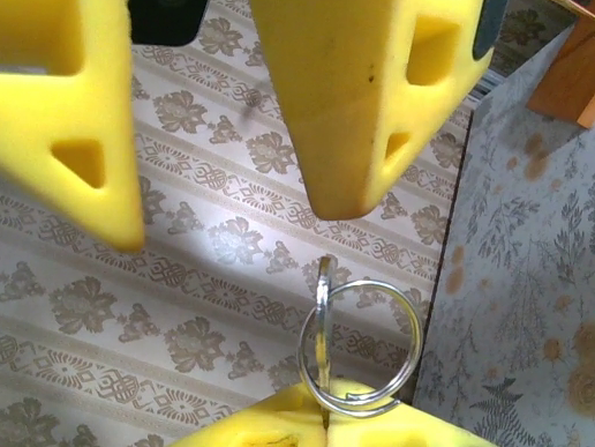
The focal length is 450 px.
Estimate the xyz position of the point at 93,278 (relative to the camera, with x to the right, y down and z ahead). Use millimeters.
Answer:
(-243, 67, 544)

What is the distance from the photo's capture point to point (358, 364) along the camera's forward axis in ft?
1.955

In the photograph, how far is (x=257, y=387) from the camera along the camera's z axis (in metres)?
0.556

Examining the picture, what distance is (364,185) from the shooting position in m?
0.075

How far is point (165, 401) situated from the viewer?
526 millimetres

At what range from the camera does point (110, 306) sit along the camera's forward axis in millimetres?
541

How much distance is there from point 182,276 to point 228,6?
1.395 ft

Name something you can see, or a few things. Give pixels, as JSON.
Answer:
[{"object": "key ring", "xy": [359, 343]}]

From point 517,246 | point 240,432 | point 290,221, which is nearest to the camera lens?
point 240,432

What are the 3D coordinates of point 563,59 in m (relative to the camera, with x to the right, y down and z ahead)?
(0.327, -0.202, 0.539)

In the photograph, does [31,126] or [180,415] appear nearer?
[31,126]

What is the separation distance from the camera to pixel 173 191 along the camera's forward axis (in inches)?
23.71

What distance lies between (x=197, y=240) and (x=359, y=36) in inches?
21.38

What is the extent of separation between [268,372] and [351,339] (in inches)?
4.77

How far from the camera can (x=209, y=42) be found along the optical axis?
68.1cm

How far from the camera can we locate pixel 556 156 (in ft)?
1.663

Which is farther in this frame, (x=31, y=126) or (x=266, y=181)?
(x=266, y=181)

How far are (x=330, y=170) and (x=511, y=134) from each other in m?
0.622
